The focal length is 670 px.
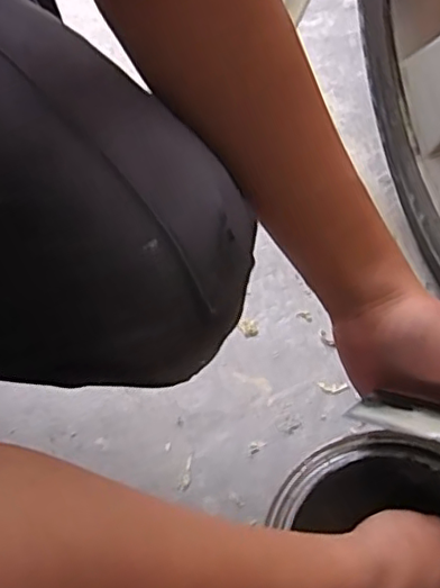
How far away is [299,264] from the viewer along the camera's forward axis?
41.3 cm

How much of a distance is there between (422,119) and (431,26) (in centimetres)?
7.4

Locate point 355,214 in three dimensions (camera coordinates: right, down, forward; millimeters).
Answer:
(77, -45, 385)

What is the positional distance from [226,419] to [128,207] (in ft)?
1.017

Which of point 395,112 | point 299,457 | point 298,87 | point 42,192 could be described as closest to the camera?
point 42,192

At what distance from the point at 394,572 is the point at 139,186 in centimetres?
21.0

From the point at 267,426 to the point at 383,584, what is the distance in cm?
26.9

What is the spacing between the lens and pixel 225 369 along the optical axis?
23.24 inches

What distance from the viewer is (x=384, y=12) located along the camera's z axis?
582mm

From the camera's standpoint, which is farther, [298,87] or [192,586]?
[298,87]

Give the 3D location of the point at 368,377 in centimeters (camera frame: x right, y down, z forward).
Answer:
(9.1, 5.1, 40.9)

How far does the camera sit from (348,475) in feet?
1.701

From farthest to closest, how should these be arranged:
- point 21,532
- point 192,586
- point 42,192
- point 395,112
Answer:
point 395,112
point 42,192
point 192,586
point 21,532

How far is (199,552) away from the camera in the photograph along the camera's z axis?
259 mm

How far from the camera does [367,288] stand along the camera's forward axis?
1.266 ft

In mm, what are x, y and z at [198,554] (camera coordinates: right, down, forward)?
(-9, 101, 258)

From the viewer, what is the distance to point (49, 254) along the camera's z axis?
0.963 ft

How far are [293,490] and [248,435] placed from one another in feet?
0.562

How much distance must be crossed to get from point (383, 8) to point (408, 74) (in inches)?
2.44

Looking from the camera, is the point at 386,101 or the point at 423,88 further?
the point at 386,101

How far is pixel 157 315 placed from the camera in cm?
29.5

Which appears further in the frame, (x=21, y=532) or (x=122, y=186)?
(x=122, y=186)

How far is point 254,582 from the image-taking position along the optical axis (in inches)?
10.42
